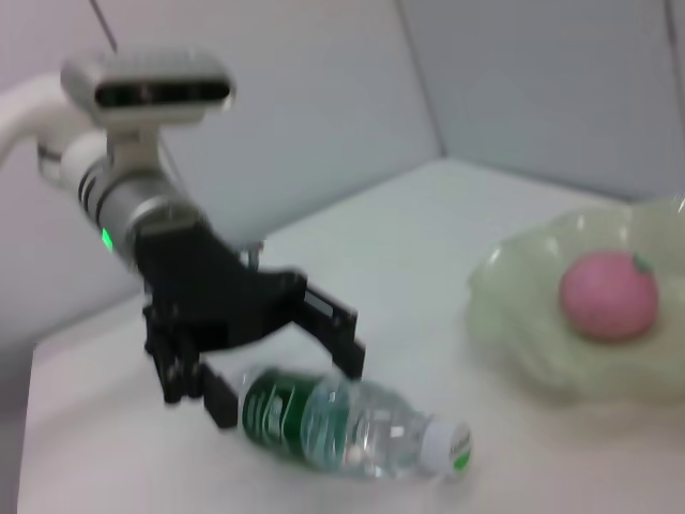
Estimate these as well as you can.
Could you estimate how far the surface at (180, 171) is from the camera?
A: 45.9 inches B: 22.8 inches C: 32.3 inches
C
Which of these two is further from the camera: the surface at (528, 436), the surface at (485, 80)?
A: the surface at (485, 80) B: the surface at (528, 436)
A
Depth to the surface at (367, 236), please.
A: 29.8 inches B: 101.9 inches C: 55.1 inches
A
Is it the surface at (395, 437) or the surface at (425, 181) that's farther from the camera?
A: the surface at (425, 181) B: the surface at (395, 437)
A
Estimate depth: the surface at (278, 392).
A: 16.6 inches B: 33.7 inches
A
